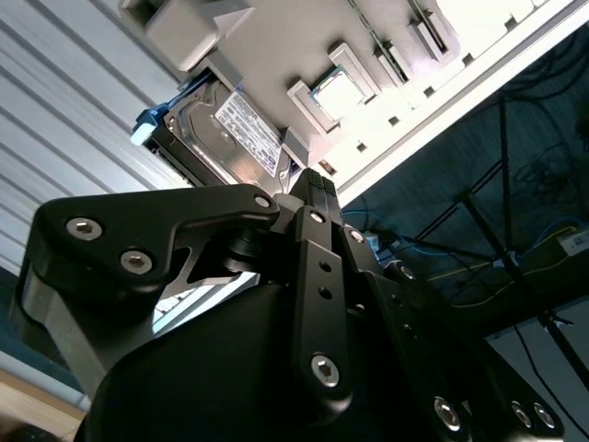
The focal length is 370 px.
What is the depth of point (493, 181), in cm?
124.3
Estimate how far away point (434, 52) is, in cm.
28.8
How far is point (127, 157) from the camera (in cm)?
38.8
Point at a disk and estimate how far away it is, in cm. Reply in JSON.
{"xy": [216, 142], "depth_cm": 23.5}
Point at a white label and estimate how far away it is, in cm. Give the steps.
Location: (250, 132)
Opposite edges: (225, 101), (278, 158)
Apparent size = sqrt((278 - 225)^2 + (158 - 101)^2) = 78 px
Real size: about 6.1 cm
Distance from the camera = focal length * real size / apparent size = 370 * 6.1 / 78 = 28.9 cm
